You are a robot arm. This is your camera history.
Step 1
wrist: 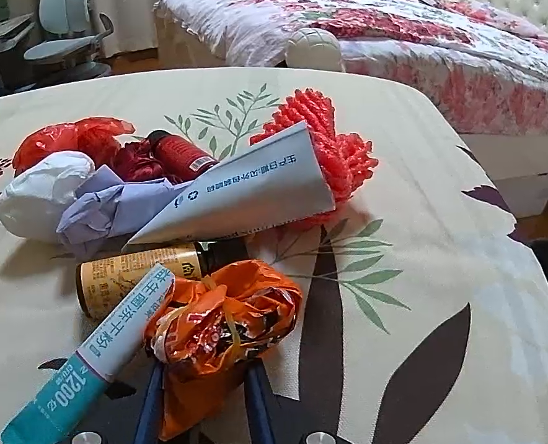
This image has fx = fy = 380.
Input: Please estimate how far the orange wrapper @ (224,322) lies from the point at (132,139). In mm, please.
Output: Straight-line distance, the orange wrapper @ (224,322) to the point at (132,139): 210 millimeters.
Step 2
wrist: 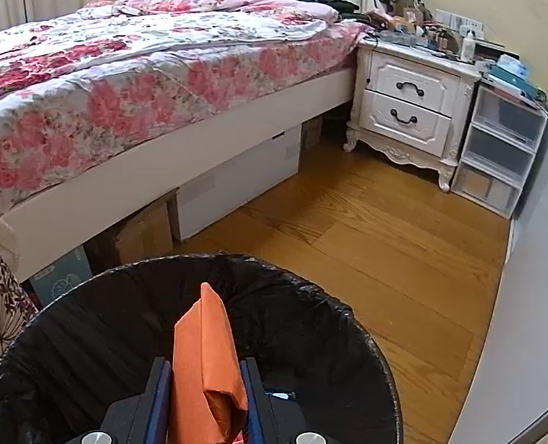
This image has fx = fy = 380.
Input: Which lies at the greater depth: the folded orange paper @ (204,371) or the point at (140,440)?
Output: Of the folded orange paper @ (204,371) and the point at (140,440), the camera is farther from the folded orange paper @ (204,371).
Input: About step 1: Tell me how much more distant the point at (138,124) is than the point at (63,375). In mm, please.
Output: The extra depth of the point at (138,124) over the point at (63,375) is 183 millimeters.
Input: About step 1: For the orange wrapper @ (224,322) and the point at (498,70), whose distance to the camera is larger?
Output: Comparing the orange wrapper @ (224,322) with the point at (498,70), the object at greater depth is the point at (498,70).
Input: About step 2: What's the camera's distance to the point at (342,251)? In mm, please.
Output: From where the picture was taken, the point at (342,251) is about 1222 millimeters away.
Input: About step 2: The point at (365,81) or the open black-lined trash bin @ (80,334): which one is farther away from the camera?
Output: From the camera's viewpoint, the farther of the point at (365,81) and the open black-lined trash bin @ (80,334) is the point at (365,81).
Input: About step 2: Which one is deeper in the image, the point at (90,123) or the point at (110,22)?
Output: Comparing the point at (90,123) and the point at (110,22), the more distant object is the point at (110,22).
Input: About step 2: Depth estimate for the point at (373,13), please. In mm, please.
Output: The point at (373,13) is at a depth of 1599 millimeters.
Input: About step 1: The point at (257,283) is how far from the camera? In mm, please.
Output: The z-distance from the camera to the point at (257,283) is 126 millimeters.
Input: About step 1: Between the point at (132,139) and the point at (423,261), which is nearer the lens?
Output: Depth-wise, of the point at (423,261) and the point at (132,139), the nearer is the point at (423,261).
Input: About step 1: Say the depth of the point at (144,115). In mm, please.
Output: The distance from the camera to the point at (144,115) is 307 millimeters.
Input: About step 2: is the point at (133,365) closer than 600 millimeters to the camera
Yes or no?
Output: Yes
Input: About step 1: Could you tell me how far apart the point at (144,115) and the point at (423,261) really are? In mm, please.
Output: The actual distance between the point at (144,115) and the point at (423,261) is close to 247 millimeters.
